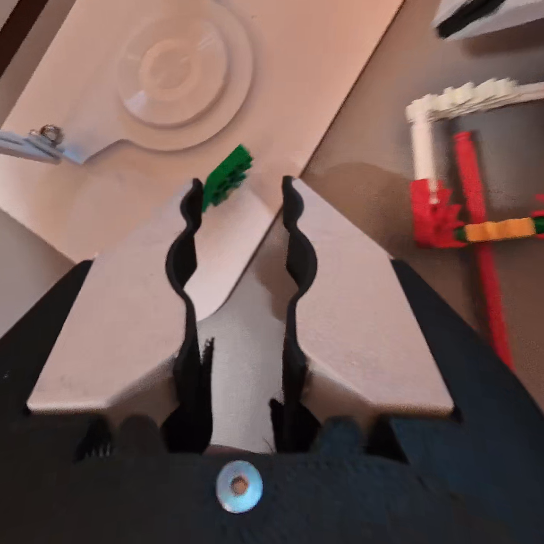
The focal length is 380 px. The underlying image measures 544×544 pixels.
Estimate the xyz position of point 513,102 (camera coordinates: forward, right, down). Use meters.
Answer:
(0.153, 0.096, -0.070)

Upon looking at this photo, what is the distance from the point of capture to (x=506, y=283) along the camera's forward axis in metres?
0.170

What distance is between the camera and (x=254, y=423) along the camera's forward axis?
0.187 metres

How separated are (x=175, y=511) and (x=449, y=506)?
0.111 feet

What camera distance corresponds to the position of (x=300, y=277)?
105 millimetres

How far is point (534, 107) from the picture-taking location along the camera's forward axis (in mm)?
166

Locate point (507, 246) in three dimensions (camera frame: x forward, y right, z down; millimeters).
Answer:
(169, 98, -14)

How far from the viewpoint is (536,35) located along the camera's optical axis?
165 millimetres

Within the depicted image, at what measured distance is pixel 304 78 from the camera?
0.178 metres

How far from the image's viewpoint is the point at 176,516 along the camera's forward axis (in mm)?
50

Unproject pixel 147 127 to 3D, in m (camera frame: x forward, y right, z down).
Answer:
(0.186, -0.066, -0.078)

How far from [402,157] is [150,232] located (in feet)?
0.417

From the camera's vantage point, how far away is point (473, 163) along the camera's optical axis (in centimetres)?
15.5

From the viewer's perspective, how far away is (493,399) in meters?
0.070
